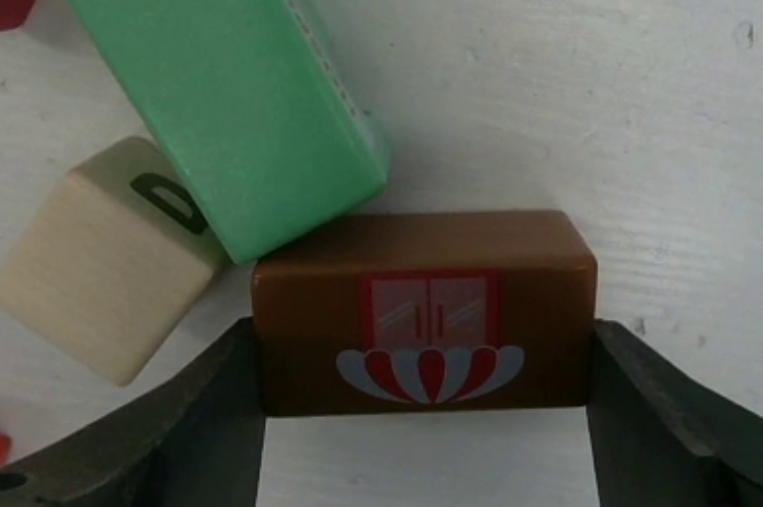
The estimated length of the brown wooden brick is 2.3 in.
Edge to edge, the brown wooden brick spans 1.5 in.
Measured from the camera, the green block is 4.6 in away.
